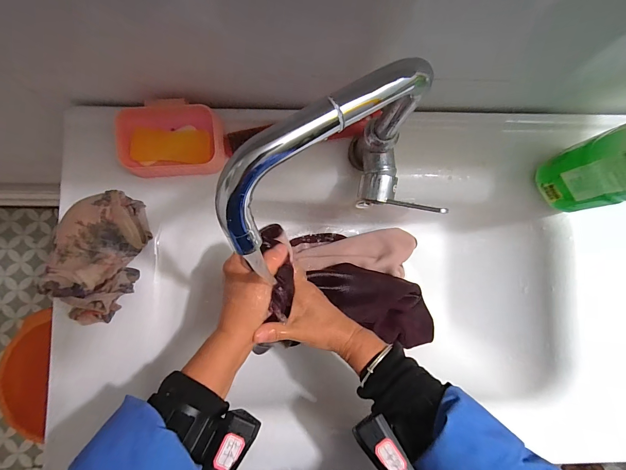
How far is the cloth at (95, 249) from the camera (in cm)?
36.0
